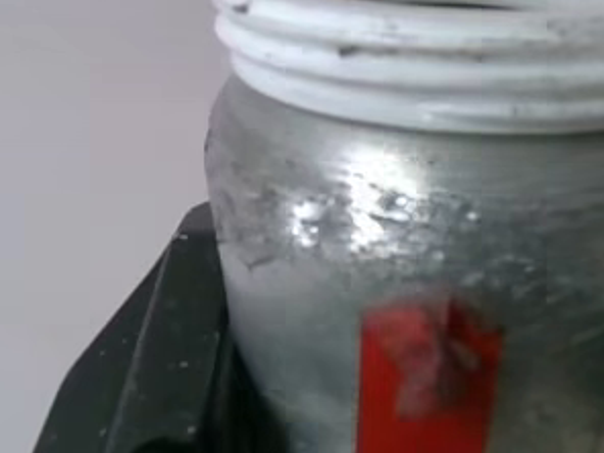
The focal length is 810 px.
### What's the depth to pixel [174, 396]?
approximately 6 cm

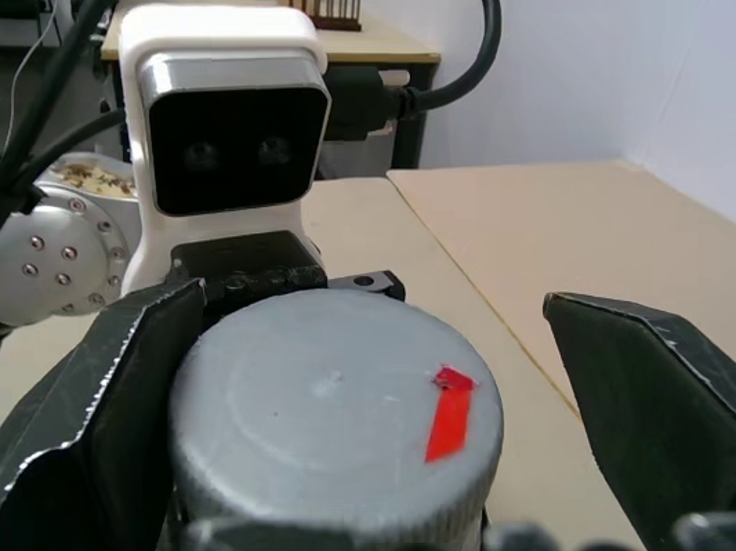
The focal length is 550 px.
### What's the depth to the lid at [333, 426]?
approximately 7 cm

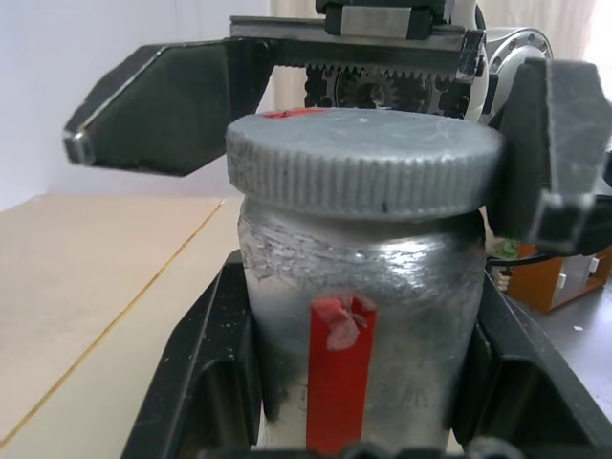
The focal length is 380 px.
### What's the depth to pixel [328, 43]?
approximately 11 cm

